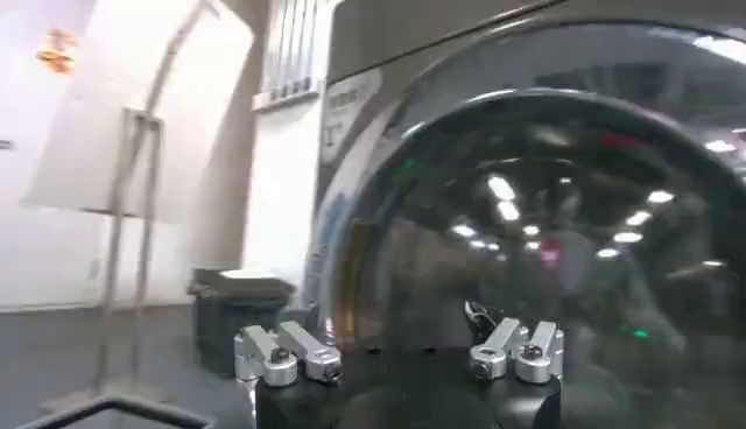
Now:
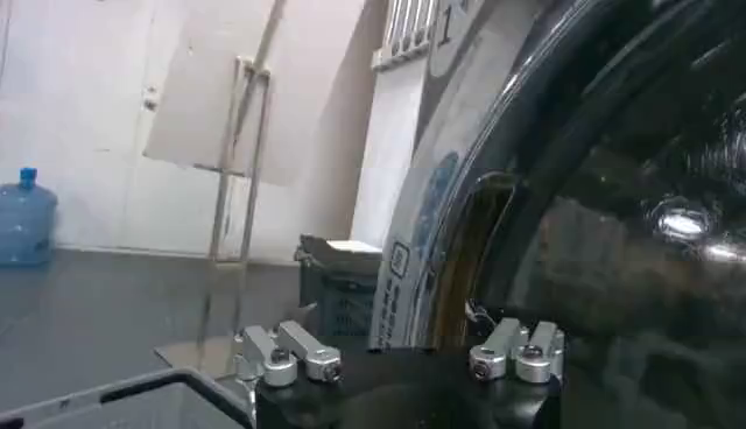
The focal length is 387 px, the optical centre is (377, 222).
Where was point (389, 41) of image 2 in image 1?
[268, 88]
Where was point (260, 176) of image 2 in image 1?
[154, 215]
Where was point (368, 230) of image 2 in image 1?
[259, 257]
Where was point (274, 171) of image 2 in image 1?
[166, 210]
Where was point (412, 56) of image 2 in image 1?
[290, 102]
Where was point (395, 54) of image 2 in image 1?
[274, 99]
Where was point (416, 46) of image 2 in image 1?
[294, 94]
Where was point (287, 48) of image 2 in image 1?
[175, 98]
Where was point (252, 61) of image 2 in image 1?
[141, 109]
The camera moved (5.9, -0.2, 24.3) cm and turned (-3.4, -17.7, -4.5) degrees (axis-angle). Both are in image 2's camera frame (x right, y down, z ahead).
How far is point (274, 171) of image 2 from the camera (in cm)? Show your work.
In image 1: (166, 210)
Lens distortion: small
With the camera's turn undone = (166, 210) rotated by (3.4, 17.7, 4.5) degrees = (304, 179)
Disparity in x = 304 - 274 = 30 px
Pixels from centre = 304 - 377 = -73 px
Depth = (focal length × move right - pixels from centre × move ahead) / disparity = (387 × 5.9 - (-73) × 24.3) / 30 = (2283.3 - (-1773.9)) / 30 = 4057.2 / 30 = 135.2 cm
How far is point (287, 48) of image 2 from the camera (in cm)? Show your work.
In image 1: (175, 98)
Lens distortion: small
With the camera's turn undone = (175, 98) rotated by (3.4, 17.7, 4.5) degrees = (317, 76)
Disparity in x = 317 - 287 = 30 px
Pixels from centre = 317 - 377 = -60 px
Depth = (focal length × move right - pixels from centre × move ahead) / disparity = (387 × 5.9 - (-60) × 24.3) / 30 = (2283.3 - (-1458)) / 30 = 3741.3 / 30 = 124.7 cm
